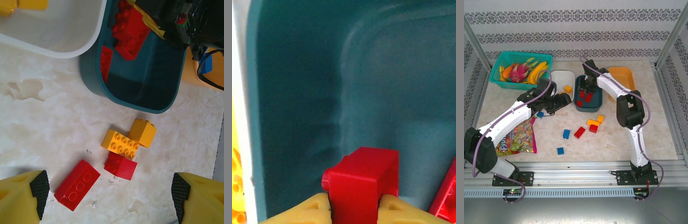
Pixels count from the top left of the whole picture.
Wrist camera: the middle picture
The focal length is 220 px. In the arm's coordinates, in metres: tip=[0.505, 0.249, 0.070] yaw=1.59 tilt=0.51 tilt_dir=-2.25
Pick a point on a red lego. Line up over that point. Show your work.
Red lego: at (362, 184)
Where the gripper would land: (355, 207)
Offset right in the picture ≈ 0.008 m
Offset up in the picture ≈ 0.017 m
Picture right, in the arm's axes = (cos(yaw), sin(yaw)) = (cos(1.59), sin(1.59)) = (-0.019, 1.000)
Picture up, in the arm's axes = (-sin(yaw), cos(yaw)) = (-1.000, -0.019)
Move = offset right × picture right + offset up × picture up = 0.008 × (-0.019, 1.000) + 0.017 × (-1.000, -0.019) = (-0.017, 0.008) m
New position = tip + move = (0.505, 0.249) + (-0.017, 0.008) = (0.488, 0.257) m
Distance to move = √((-0.017)² + 0.008²) = 0.019 m
Already lined up (within 0.02 m)? 0.019 < 0.02, so yes
